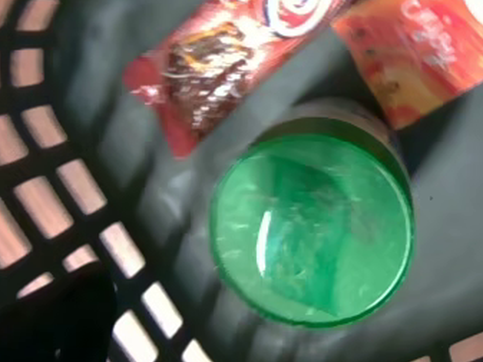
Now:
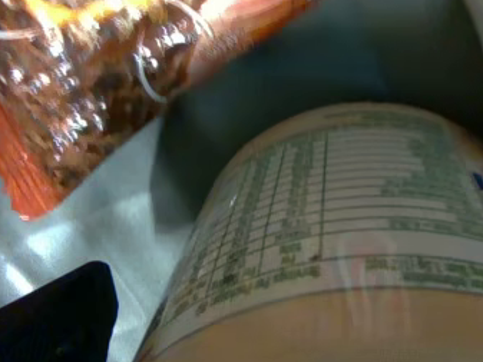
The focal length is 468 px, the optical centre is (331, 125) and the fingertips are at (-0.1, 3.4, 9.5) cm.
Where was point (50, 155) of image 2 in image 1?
[192, 124]
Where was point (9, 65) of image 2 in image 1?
[179, 88]
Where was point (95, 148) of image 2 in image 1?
[212, 119]
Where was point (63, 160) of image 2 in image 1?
[197, 126]
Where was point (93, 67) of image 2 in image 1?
[212, 85]
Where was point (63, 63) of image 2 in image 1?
[200, 85]
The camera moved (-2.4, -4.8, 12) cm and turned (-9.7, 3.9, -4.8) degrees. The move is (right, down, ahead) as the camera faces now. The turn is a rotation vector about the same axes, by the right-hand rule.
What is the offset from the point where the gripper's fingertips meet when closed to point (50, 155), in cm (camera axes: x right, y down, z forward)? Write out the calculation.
In image 1: (192, 124)
Lens distortion: small
With the camera's turn undone = (192, 124) rotated by (9.7, -3.9, 4.8) degrees = (158, 29)
Disparity in y = 29 - 155 = -126 px
Pixels from centre = 29 - 125 = -96 px
Depth = (focal length * move down - pixels from centre * move ahead) / disparity = (468 * (-4.8) - (-96) * 12) / (-126) = (-2246.4 - (-1152)) / (-126) = -1094.4 / (-126) = 8.7 cm
Right of the camera = (x - centre x) * depth / focal length = (50 - 331) * 8.7 / 468 = -5.2 cm
Down from the camera = (y - centre y) * depth / focal length = (155 - 125) * 8.7 / 468 = 0.6 cm
From the fingertips = (right, down, depth) - fingertips = (-5.2, 0.6, 8.7) - (-0.1, 3.4, 9.5) = (-5.1, -2.8, -0.8) cm
Would the fingertips close on that exact spot? no
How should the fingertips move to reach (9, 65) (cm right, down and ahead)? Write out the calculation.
In image 1: (179, 88)
Lens distortion: small
With the camera's turn undone = (179, 88) rotated by (9.7, -3.9, 4.8) degrees = (145, -10)
Disparity in x = 145 - 9 = 136 px
Pixels from centre = 145 - 331 = -186 px
Depth = (focal length * move right - pixels from centre * move ahead) / disparity = (468 * (-2.4) - (-186) * 12) / 136 = (-1123.2 - (-2232)) / 136 = 1108.8 / 136 = 8.2 cm
Right of the camera = (x - centre x) * depth / focal length = (9 - 331) * 8.2 / 468 = -5.6 cm
Down from the camera = (y - centre y) * depth / focal length = (65 - 125) * 8.2 / 468 = -1.1 cm
From the fingertips = (right, down, depth) - fingertips = (-5.6, -1.1, 8.2) - (-0.1, 3.4, 9.5) = (-5.5, -4.5, -1.3) cm
Would the fingertips close on that exact spot? no
